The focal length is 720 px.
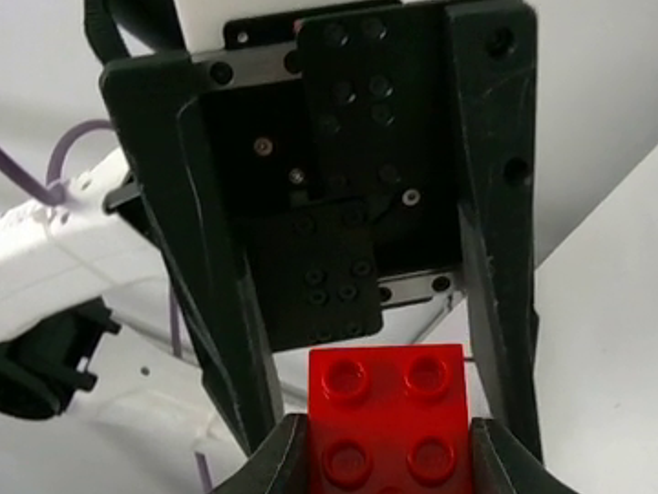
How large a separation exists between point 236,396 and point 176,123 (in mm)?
68

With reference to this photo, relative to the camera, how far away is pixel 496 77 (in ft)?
0.605

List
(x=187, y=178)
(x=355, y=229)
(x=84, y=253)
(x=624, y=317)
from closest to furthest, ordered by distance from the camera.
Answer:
(x=187, y=178) < (x=355, y=229) < (x=84, y=253) < (x=624, y=317)

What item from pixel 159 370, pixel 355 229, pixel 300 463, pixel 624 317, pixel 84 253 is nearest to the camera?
pixel 300 463

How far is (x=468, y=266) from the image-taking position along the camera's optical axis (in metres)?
0.196

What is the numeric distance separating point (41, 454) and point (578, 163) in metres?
1.035

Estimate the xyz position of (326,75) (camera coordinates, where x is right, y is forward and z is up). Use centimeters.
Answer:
(0.0, 19.7, 4.5)

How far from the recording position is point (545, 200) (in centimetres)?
80.1

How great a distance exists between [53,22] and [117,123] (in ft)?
1.970

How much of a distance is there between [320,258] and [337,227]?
0.011 metres

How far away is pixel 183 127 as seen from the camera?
18.5cm

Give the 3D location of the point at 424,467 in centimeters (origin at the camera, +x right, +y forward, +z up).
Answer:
(1.8, 12.9, -4.1)

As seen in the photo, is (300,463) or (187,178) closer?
(300,463)

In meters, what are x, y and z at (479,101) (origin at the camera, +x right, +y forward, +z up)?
(0.039, 0.185, 0.037)

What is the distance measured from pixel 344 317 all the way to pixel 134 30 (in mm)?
125

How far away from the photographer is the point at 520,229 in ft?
0.603

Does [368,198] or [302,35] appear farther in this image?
[368,198]

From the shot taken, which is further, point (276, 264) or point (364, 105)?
point (276, 264)

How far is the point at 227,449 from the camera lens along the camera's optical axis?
0.541 m

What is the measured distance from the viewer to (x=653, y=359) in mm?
509

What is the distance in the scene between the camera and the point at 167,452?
4.084ft

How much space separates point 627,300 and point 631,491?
169 mm

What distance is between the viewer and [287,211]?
0.216 m
